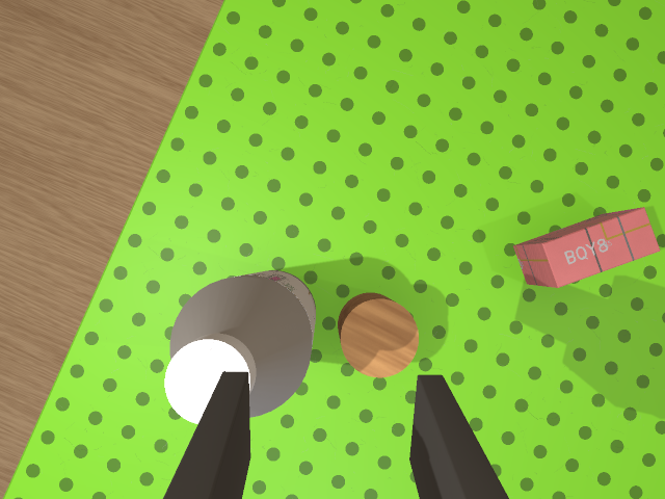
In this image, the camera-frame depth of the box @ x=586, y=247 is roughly 32.2 cm.
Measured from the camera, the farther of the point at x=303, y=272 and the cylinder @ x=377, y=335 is the point at x=303, y=272.
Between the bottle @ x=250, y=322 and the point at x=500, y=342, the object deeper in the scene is the point at x=500, y=342.
